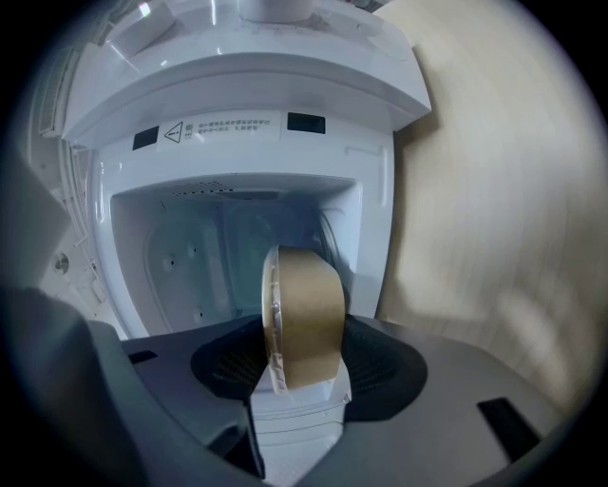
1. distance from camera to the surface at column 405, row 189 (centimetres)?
10.6
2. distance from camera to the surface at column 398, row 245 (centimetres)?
11.9
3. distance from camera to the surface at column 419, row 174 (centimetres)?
9.0
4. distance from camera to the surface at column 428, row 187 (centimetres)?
8.4
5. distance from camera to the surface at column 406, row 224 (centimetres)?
11.0
